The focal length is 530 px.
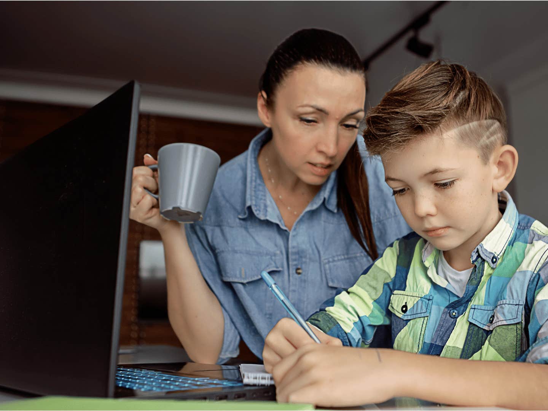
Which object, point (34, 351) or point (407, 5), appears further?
point (407, 5)

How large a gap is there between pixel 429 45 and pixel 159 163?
9.13 ft

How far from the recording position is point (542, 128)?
404cm

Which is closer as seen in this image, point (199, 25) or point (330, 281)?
point (330, 281)

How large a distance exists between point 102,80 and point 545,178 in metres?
3.54

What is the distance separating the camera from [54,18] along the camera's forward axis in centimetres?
340

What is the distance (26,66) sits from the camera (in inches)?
161

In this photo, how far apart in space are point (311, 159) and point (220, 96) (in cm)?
364

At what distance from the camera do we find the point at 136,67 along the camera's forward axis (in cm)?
417

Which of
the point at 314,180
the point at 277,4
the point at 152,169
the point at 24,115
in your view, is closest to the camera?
the point at 152,169

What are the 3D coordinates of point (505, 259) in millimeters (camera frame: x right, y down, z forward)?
(333, 78, 781)

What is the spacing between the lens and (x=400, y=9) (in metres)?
3.41

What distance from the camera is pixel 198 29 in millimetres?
3600

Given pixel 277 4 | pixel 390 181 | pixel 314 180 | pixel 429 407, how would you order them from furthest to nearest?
pixel 277 4 > pixel 314 180 > pixel 390 181 > pixel 429 407

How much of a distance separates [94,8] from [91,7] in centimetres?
2

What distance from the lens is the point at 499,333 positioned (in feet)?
2.40

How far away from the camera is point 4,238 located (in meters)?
0.77

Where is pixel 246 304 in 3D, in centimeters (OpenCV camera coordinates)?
(-7, 24, 128)

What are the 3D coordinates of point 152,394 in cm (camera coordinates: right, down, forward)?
(-12, 19, 53)

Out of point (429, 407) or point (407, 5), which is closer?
point (429, 407)

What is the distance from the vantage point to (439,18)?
11.5 feet

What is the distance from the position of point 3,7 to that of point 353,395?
3539mm

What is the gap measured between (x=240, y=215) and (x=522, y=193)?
3500 millimetres
